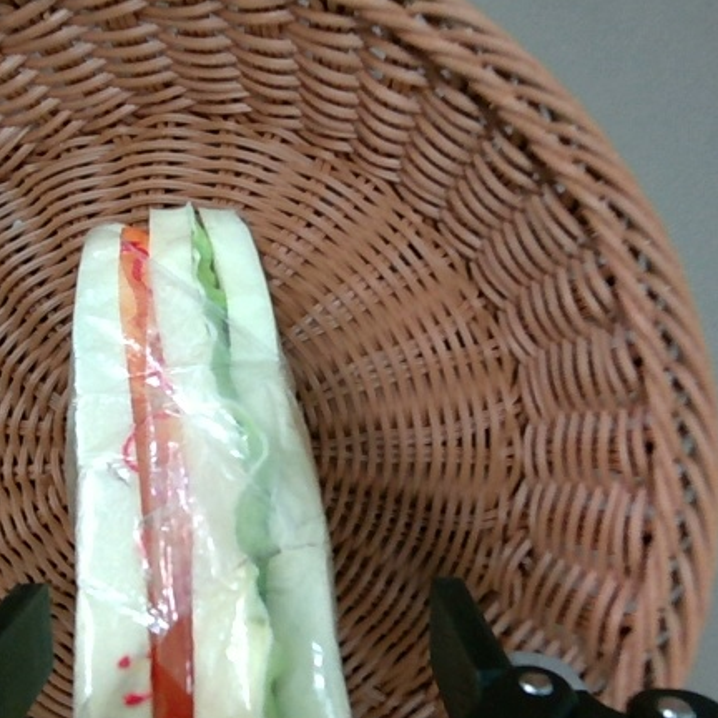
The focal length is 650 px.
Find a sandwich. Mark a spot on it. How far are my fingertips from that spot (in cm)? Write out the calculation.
Where the fingertips would meet: pixel (236, 560), depth: about 16.3 cm
Sandwich: pixel (193, 511), depth: about 12.1 cm
Ahead = object depth - fingertip depth = 12.1 - 16.3 = -4.2 cm
Right of the fingertips: about -0.5 cm
Down from the fingertips: about -2.3 cm
Total distance = sqrt(ahead^2 + right^2 + down^2) = sqrt((-4.2)^2 + (-0.5)^2 + (-2.3)^2) = 4.8 cm
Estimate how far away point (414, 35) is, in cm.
15.9
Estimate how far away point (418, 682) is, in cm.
20.8
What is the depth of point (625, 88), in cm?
20.8
